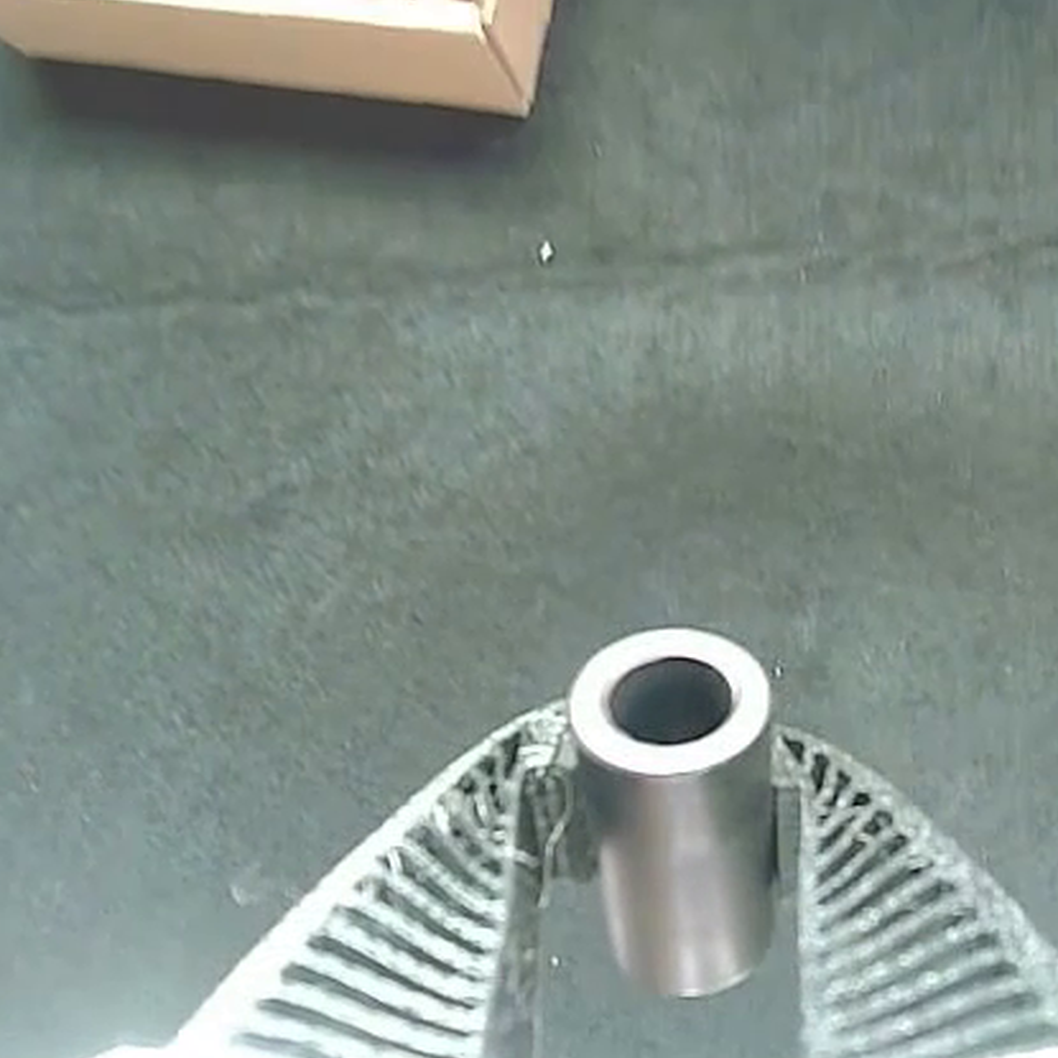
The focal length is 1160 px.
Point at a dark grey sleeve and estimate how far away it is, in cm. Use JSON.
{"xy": [671, 822], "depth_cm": 11.5}
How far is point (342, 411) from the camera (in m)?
0.320
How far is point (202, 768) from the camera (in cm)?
31.2
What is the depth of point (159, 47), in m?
0.313
